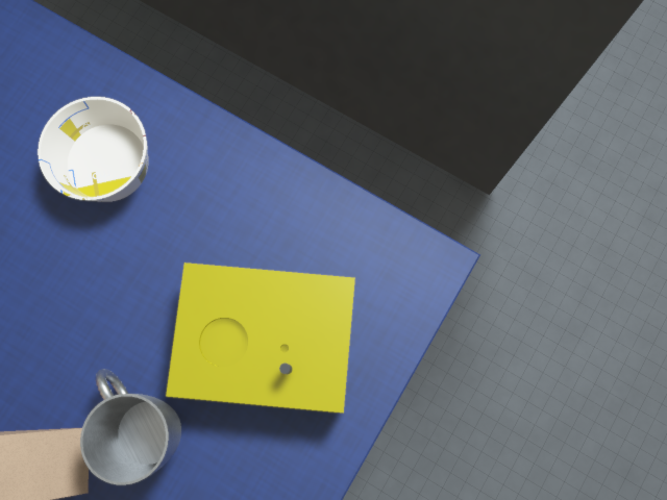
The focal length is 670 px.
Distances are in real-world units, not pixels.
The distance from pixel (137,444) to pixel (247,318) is 18.7 centimetres.
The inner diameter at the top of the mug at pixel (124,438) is 7.8 centimetres.
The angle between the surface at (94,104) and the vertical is 13 deg.
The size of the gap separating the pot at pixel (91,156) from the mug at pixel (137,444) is 17.8 centimetres.
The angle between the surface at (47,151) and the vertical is 12 deg.
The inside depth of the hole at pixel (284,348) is 0.5 centimetres.
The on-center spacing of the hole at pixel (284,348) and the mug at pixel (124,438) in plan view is 17.1 centimetres.
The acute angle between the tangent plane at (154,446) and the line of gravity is 90 deg.
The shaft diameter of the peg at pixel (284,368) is 1.0 centimetres.
